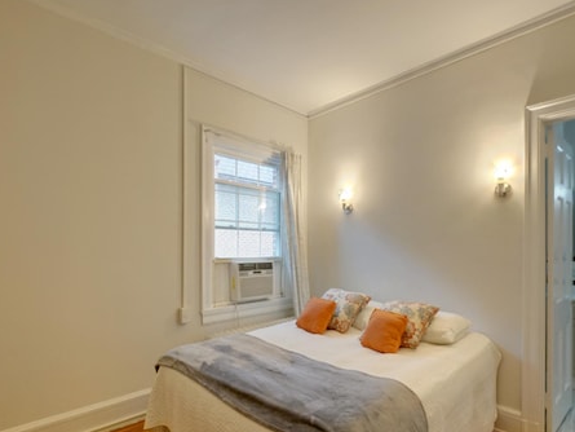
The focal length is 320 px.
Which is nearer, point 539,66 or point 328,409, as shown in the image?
point 328,409

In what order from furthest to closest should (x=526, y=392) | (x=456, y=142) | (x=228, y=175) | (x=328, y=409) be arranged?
(x=228, y=175) > (x=456, y=142) > (x=526, y=392) > (x=328, y=409)

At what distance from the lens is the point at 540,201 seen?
2.04 metres

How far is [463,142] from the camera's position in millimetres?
2475

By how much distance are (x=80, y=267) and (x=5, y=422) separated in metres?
0.99

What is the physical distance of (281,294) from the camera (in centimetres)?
350

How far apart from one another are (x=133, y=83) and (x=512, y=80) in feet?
9.15

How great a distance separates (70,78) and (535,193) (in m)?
3.24

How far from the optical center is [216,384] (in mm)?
1618

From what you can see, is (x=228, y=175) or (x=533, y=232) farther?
(x=228, y=175)

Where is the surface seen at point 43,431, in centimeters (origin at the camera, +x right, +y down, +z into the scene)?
(-154, 138, 209)

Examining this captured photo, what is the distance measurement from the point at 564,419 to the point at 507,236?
1495 mm

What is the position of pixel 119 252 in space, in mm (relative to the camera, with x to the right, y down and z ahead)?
(-1228, 294, 2523)

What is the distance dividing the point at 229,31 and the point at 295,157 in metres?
1.44

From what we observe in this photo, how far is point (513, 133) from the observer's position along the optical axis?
7.23 ft

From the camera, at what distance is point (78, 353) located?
229cm

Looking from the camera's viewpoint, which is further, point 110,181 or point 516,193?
point 110,181

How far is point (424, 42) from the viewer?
2450 millimetres

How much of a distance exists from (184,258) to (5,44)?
171 cm

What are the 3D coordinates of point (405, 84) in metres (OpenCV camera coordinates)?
(1.07, -1.15, 2.90)

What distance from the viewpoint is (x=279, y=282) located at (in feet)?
11.5

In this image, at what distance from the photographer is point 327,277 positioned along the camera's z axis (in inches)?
138

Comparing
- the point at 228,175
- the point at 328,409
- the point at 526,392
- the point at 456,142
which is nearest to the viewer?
the point at 328,409
